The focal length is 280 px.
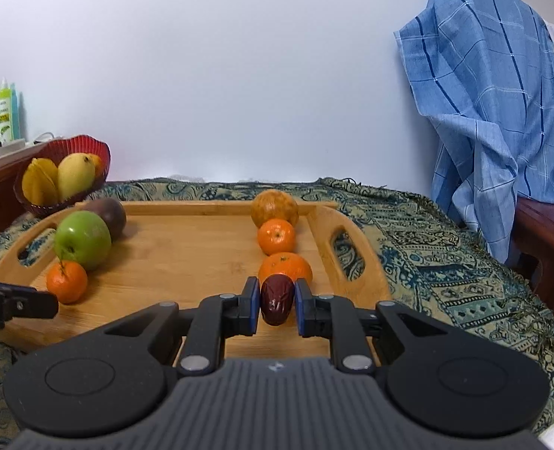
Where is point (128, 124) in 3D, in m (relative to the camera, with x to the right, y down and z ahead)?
(-0.359, -0.240, 0.573)

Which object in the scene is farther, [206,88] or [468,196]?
[206,88]

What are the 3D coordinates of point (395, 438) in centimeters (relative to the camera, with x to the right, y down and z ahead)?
(1.9, 3.5, 3.3)

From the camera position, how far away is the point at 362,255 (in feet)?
0.74

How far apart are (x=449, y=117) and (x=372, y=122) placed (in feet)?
0.65

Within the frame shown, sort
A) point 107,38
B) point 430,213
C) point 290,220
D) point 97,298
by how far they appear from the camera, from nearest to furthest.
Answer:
point 97,298
point 290,220
point 430,213
point 107,38

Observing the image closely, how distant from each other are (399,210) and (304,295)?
0.38 meters

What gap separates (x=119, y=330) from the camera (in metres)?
0.07

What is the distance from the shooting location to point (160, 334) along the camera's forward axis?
2.84 inches

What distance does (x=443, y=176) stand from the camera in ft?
1.90

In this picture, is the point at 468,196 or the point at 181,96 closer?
the point at 468,196

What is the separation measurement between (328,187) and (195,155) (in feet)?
1.02

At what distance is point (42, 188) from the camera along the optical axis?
336 mm

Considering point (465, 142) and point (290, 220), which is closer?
point (290, 220)

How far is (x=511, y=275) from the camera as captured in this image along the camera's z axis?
0.27 m

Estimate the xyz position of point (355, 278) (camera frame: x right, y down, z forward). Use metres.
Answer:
(0.067, 0.046, 0.230)

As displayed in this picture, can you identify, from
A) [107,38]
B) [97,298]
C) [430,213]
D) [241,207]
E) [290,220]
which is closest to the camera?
[97,298]

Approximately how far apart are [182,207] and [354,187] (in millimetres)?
327

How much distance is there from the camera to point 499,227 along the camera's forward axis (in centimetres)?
40.1

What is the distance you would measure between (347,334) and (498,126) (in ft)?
1.83

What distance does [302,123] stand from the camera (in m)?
0.60

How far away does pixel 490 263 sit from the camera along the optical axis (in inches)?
11.14

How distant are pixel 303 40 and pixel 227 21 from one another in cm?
17.6
